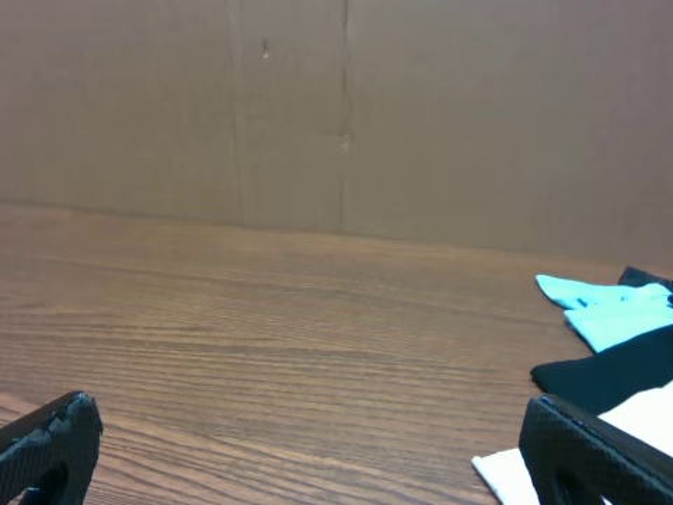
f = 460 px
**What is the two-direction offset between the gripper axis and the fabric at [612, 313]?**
Shift 0.285 m to the right and 0.162 m down.

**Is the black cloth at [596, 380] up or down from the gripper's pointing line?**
You'd move down.

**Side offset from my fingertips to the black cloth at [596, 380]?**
0.226 m to the right, roughly.

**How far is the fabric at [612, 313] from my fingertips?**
Looks like 0.442 m.

